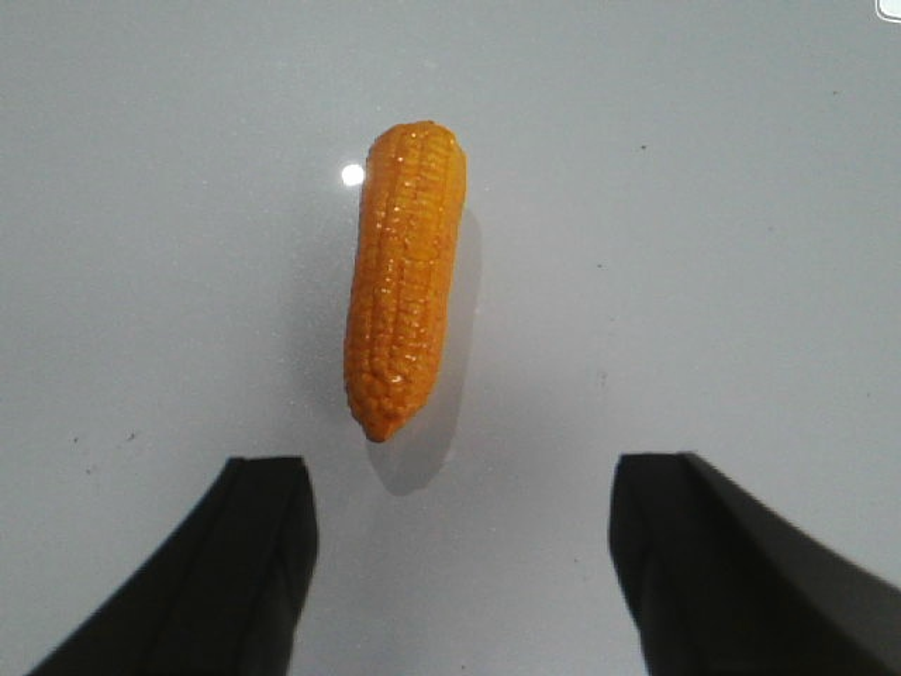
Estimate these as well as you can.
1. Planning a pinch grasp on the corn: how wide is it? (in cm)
3.9 cm
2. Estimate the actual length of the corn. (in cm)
13.4 cm
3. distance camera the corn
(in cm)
27.9 cm
